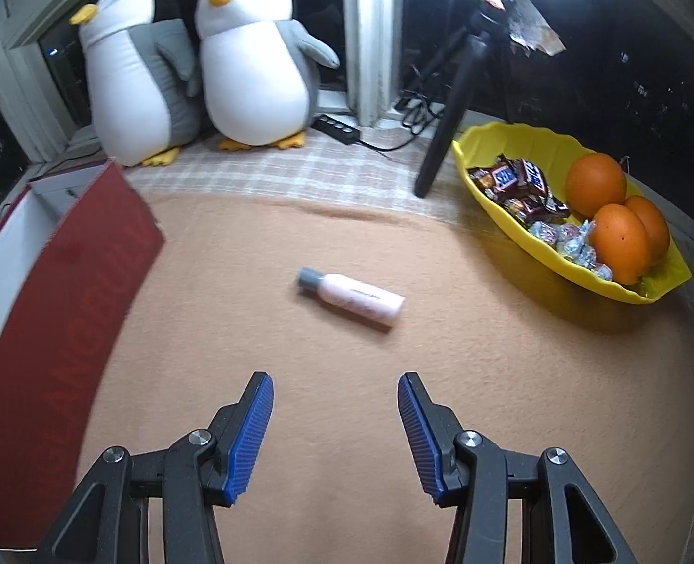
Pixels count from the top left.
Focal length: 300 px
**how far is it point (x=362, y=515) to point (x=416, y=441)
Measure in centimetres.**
9.8 cm

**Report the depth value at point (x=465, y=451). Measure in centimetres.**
6.9 cm

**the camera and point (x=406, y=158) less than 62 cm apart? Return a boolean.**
True

